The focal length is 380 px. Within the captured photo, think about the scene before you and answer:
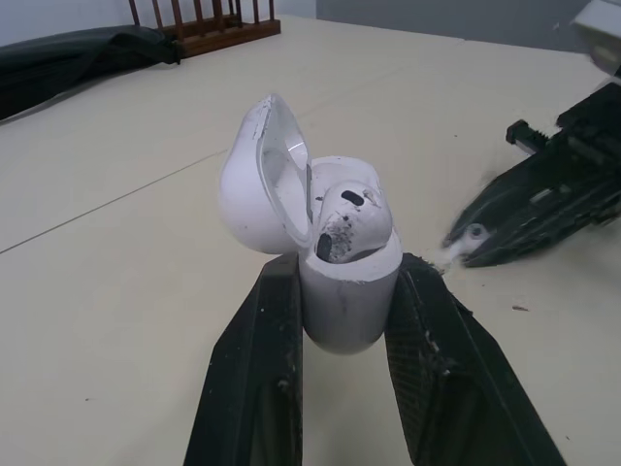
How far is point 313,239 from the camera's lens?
2.88 inches

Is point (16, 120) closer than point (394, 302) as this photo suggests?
No

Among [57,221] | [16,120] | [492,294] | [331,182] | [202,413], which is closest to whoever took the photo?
[202,413]

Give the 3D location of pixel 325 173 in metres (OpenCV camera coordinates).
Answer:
(0.003, -0.013, 0.086)

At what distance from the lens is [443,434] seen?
64 millimetres

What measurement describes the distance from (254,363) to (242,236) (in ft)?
0.082

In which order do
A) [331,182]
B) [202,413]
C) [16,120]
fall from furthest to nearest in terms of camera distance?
[16,120], [331,182], [202,413]

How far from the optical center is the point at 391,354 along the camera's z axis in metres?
0.079

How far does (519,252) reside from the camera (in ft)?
0.572

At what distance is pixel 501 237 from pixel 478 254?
0.012 metres

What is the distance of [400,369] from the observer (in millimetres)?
73

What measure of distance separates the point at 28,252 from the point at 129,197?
64 millimetres

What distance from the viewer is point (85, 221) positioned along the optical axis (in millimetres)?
225

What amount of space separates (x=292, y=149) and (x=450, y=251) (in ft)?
0.374

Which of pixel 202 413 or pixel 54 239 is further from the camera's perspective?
pixel 54 239

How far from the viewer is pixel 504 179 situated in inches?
7.08

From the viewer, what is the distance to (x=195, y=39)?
0.568 m

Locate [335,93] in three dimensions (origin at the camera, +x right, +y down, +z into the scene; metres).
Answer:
(0.024, -0.140, 0.385)

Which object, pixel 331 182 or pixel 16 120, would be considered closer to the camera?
pixel 331 182

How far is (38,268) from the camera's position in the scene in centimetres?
19.3

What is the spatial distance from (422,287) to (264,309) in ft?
0.095

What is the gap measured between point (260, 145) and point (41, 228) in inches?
8.31

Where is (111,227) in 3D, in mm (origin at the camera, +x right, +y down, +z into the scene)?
(-117, -2, 219)
